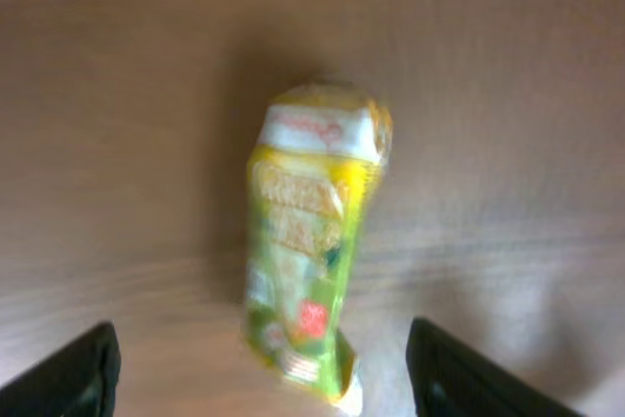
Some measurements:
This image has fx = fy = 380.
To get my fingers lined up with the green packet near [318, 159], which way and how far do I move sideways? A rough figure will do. Probably 20 mm to the right.
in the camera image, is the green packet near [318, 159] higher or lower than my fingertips The green packet near [318, 159] is higher in the camera image.
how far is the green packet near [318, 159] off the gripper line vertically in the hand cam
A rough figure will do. 26 mm up.
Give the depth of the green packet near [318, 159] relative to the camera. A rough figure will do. Maybe 140 mm.
